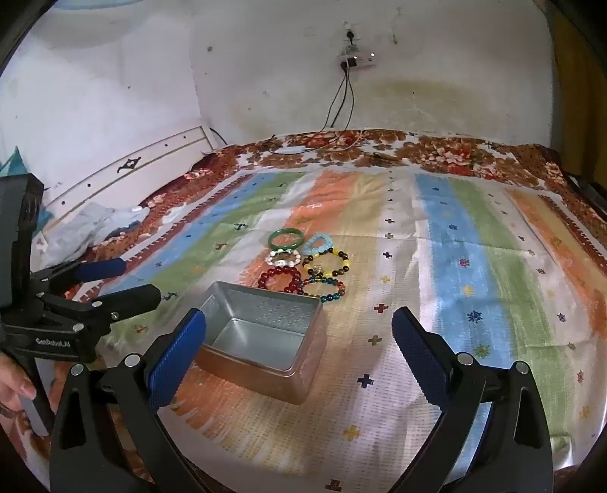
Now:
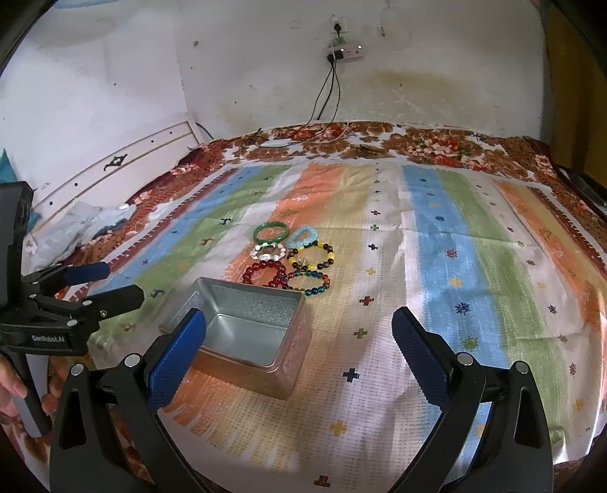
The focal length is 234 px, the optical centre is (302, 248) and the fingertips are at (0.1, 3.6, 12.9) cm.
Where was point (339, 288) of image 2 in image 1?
[354, 295]
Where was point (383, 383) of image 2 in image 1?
[396, 390]
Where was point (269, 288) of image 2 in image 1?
[284, 294]
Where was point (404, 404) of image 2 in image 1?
[417, 410]
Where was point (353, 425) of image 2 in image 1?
[366, 430]
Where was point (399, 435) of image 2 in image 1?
[411, 441]
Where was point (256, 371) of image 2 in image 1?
[271, 375]
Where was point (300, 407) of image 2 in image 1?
[314, 412]
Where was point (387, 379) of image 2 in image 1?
[401, 386]
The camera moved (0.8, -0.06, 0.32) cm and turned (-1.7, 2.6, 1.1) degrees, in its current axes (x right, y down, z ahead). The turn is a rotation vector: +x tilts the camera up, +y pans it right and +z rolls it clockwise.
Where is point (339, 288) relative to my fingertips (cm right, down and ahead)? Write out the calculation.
Same point in image 1: (354, 295)
Lens distortion: small
With the camera's turn undone = (354, 295) rotated by (1.7, -2.6, -1.1) degrees = (344, 287)
Shift in x = 344 - 339 = 5 px, too small to triangulate
Estimated depth ≈ 32.4 cm
Right of the camera ≈ 5.3 cm
Down from the camera ≈ 5.6 cm
From the fingertips = (right, down, depth) - fingertips = (5.3, 5.6, 32.4) - (0.1, 3.6, 12.9) = (5.2, 2.0, 19.5) cm
Is that point where the fingertips would close? no
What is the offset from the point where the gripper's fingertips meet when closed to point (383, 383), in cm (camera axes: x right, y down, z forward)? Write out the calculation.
Same point in image 1: (396, 390)
Lens distortion: too large to triangulate
Estimated depth ≈ 19.5 cm
Right of the camera ≈ 8.1 cm
Down from the camera ≈ 13.5 cm
From the fingertips = (right, down, depth) - fingertips = (8.1, 13.5, 19.5) - (0.1, 3.6, 12.9) = (8.0, 9.9, 6.6) cm
Is that point where the fingertips would close? no
